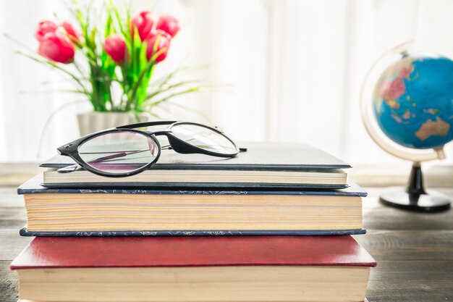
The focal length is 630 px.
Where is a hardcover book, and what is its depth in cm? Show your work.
Location: (192, 210)
Endpoints: (27, 210), (360, 213)
Size in pixels = √((360 - 27)² + (213 - 210)²) = 333 px
True size ≈ 21.7 cm
Depth = focal length × true size / size in pixels = 630 × 21.7 / 333 = 41.1 cm
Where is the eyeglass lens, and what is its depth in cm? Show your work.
Location: (119, 151)
Endpoints: (79, 153), (158, 150)
Size in pixels = √((158 - 79)² + (153 - 150)²) = 79 px
True size ≈ 5.4 cm
Depth = focal length × true size / size in pixels = 630 × 5.4 / 79 = 43.1 cm
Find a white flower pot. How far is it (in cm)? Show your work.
Location: (107, 120)
Endpoints: (78, 123), (154, 118)
Size in pixels = √((154 - 78)² + (123 - 118)²) = 76 px
True size ≈ 8.6 cm
Depth = focal length × true size / size in pixels = 630 × 8.6 / 76 = 71.3 cm
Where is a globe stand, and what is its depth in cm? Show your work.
Location: (415, 195)
Endpoints: (381, 194), (449, 201)
Size in pixels = √((449 - 381)² + (201 - 194)²) = 68 px
True size ≈ 7.0 cm
Depth = focal length × true size / size in pixels = 630 × 7.0 / 68 = 64.9 cm
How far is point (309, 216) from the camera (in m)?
0.42
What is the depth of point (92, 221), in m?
0.41
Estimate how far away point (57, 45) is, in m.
0.68
